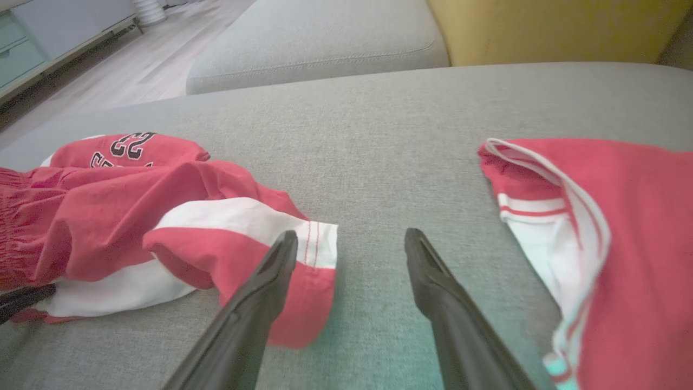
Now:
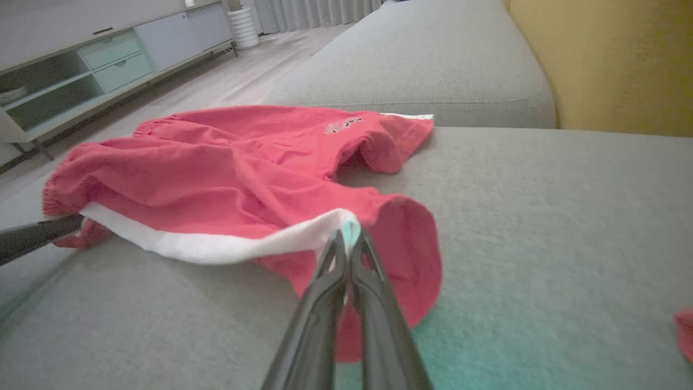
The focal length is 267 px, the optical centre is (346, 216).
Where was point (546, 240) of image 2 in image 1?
[413, 130]
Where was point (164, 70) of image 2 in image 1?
[61, 58]
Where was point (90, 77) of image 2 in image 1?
out of view
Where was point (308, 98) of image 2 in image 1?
[234, 65]
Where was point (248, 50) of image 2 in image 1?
[154, 26]
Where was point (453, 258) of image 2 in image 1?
[357, 149]
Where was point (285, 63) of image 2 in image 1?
[200, 37]
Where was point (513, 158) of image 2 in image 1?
[400, 88]
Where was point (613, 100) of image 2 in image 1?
[481, 42]
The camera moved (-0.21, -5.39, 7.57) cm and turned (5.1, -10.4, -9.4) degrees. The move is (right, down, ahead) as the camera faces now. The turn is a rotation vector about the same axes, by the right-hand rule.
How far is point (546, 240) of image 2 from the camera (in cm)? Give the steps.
Same point in image 1: (413, 130)
Lens distortion: small
With the camera's turn undone = (413, 130) rotated by (-5.1, 10.4, 9.4) degrees = (477, 167)
Disparity in y = 167 - 240 = -73 px
Pixels from centre = 167 - 216 = -49 px
Depth = (focal length * move down - pixels from centre * move ahead) / disparity = (267 * (-5.39) - (-49) * 7.57) / (-73) = (-1439.13 - (-370.93)) / (-73) = -1068.2 / (-73) = 14.6 cm
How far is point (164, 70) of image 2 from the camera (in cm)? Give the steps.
Same point in image 1: (61, 58)
Lens distortion: too large to triangulate
Depth: about 205.6 cm
